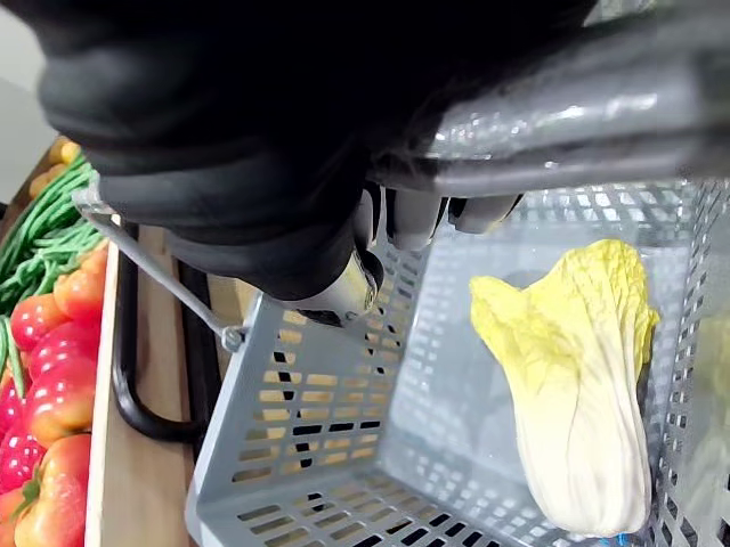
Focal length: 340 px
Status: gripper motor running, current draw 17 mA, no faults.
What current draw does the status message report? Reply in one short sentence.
The reported current draw is 17 mA.
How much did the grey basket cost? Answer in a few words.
Can't tell from the photo.
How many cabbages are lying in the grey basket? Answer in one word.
One
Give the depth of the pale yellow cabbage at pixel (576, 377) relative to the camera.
8.9 in
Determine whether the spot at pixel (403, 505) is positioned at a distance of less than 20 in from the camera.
Yep
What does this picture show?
A black and grey robotic hand is over a grey plastic basket holding a pale yellow cabbage, with red tomato-like produce and green strands in a wooden crate to the left.
